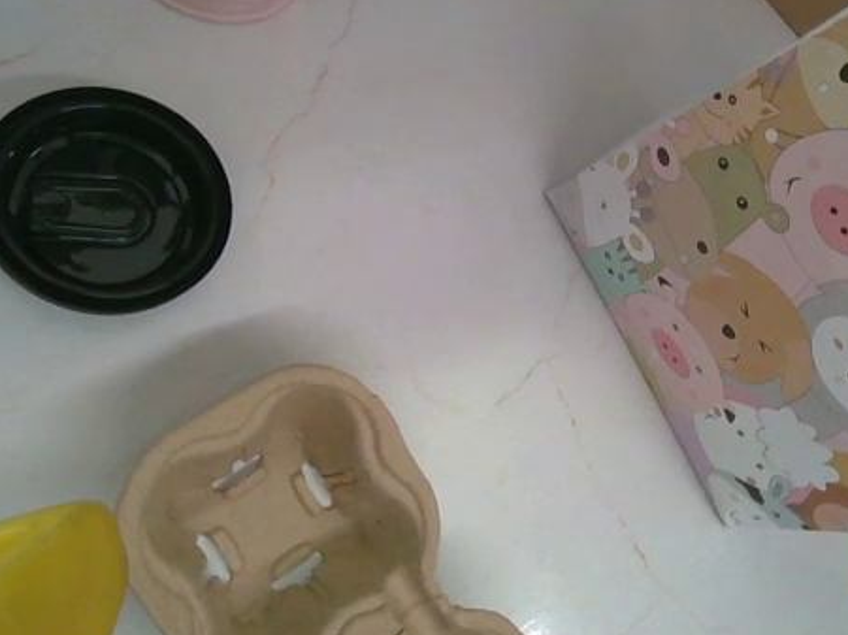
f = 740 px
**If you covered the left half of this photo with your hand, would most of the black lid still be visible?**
no

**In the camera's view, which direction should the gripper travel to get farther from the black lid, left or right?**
right

